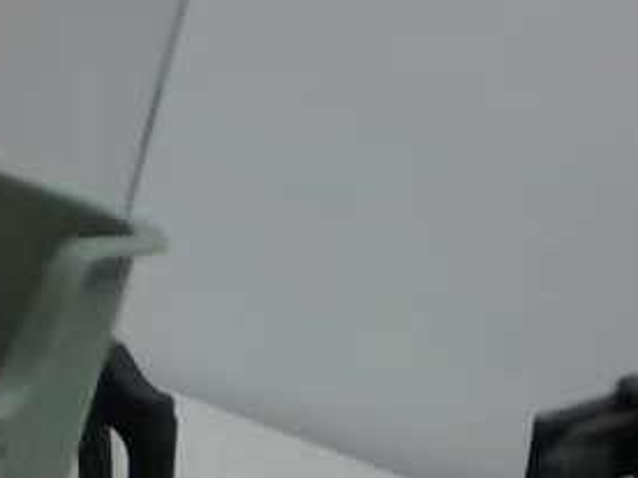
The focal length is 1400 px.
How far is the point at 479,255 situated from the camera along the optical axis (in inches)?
36.69

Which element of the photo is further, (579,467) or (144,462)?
(144,462)

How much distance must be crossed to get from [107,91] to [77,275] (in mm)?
572

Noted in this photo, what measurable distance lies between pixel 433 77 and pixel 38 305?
62.9 cm

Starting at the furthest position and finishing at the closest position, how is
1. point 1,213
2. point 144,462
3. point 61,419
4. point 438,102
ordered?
point 438,102, point 144,462, point 1,213, point 61,419

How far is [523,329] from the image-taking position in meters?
0.93

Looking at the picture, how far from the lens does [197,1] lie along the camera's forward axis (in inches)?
37.56

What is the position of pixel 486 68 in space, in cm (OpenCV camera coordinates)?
(10.5, -10.8, 91.7)

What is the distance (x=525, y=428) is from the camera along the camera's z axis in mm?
938

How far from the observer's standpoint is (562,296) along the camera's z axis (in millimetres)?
922

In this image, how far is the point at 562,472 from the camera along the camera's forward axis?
0.46 metres

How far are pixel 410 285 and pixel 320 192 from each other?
87 millimetres

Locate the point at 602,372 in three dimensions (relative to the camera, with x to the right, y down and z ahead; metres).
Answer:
(0.182, 0.087, 0.922)

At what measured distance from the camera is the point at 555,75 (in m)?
0.91

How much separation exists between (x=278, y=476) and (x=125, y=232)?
1.617 ft

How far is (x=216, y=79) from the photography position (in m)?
0.96

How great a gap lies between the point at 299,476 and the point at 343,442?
0.11 m

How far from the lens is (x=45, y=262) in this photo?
1.342 feet

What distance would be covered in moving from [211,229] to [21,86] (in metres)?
0.22

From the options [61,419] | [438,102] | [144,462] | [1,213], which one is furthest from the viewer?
[438,102]

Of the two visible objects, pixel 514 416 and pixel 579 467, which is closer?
pixel 579 467

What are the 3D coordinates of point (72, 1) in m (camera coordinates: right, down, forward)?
(-0.140, -0.136, 0.808)

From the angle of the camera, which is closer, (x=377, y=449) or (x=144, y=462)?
(x=144, y=462)
